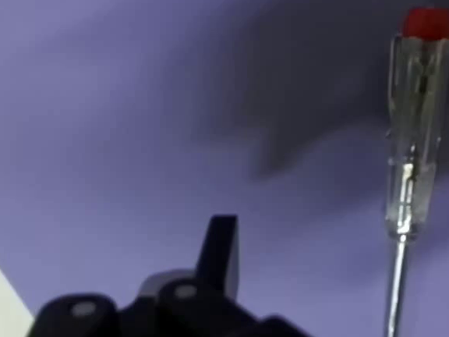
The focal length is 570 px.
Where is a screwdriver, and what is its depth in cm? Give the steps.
Position in the image: (415, 109)
Edges: (386, 299), (427, 7)
Span in the image = √((427 - 386)² + (299 - 7)²) = 295 px
Physical span ≈ 10.1 cm
Distance = focal length × physical span / span in the image = 570 × 10.1 / 295 = 19.5 cm
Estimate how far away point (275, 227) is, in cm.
20.4
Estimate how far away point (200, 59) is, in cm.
18.9
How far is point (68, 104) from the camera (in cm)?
19.5
